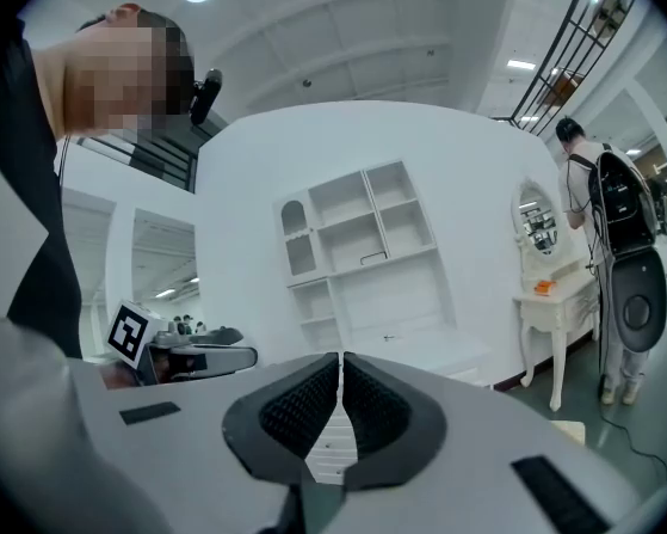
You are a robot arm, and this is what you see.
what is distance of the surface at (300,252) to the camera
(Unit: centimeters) About 123.1 cm.
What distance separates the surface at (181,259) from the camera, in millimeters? About 2557 mm.
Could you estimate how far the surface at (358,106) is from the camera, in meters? About 1.426 m.
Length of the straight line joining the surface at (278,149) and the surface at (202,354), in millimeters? About 1930 mm.
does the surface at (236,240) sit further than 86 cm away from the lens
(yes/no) Yes.
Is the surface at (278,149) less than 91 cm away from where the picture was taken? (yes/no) No.
